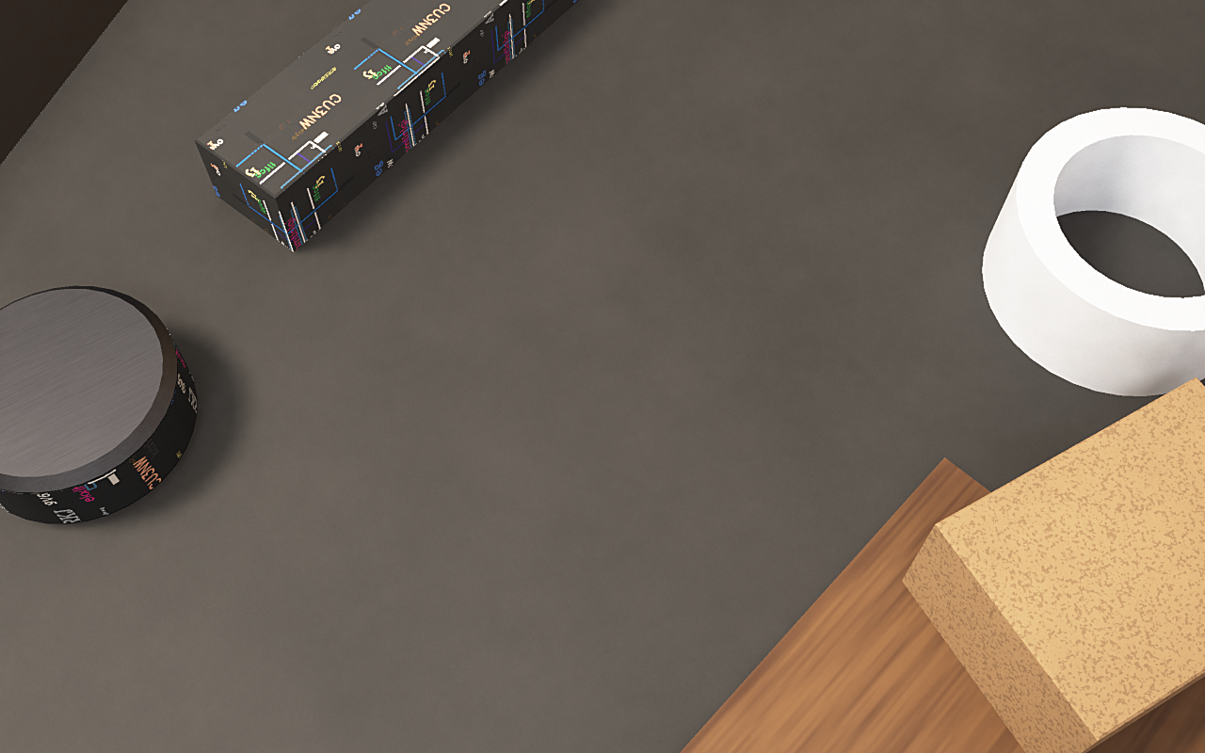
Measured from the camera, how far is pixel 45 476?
1.423 ft

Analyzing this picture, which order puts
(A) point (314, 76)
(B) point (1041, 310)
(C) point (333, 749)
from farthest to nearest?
(A) point (314, 76), (B) point (1041, 310), (C) point (333, 749)

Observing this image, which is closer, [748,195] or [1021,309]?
[1021,309]

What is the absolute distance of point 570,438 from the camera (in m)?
0.482

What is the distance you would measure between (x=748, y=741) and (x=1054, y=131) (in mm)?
262

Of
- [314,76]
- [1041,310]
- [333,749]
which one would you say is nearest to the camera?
[333,749]

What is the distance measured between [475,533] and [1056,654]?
20.1cm

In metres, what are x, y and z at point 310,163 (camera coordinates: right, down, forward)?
(-0.114, -0.084, 0.499)

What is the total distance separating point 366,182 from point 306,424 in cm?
11.4

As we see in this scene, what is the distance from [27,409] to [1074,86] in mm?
454

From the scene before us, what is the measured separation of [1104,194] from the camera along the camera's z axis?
0.528 meters

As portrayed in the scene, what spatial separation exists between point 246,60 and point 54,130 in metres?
0.088

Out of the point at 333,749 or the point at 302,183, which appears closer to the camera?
the point at 333,749

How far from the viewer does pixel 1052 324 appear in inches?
18.82

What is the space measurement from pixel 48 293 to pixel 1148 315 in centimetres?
40.0

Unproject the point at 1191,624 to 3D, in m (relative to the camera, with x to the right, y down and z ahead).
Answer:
(0.180, 0.076, 0.390)

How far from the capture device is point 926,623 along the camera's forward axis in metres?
0.444

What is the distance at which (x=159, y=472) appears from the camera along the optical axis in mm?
462

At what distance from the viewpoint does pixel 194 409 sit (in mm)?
477

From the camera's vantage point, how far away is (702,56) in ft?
1.899

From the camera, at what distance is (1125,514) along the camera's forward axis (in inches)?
16.08

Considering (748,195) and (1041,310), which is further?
(748,195)

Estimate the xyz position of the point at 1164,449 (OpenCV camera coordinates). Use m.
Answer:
(0.185, 0.024, 0.420)
